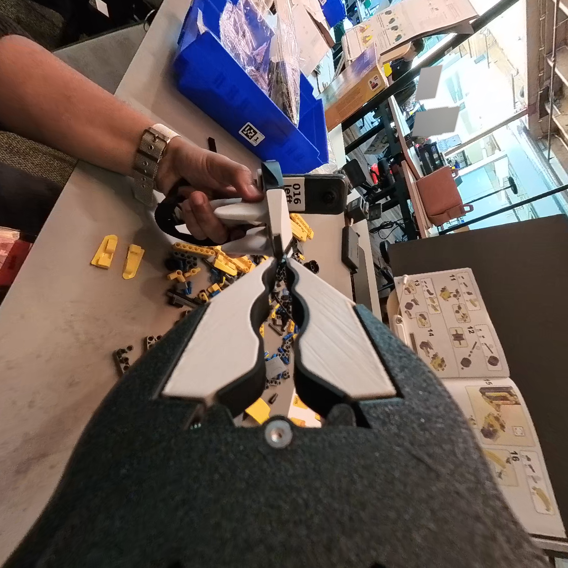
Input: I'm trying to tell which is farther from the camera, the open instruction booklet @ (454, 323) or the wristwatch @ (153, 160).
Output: the open instruction booklet
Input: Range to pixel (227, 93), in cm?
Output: 37.5 cm
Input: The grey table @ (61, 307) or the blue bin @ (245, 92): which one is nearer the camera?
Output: the grey table
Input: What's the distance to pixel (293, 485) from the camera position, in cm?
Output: 4.5 cm
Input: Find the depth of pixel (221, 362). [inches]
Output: 2.9 in
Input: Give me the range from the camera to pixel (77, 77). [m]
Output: 0.225 m
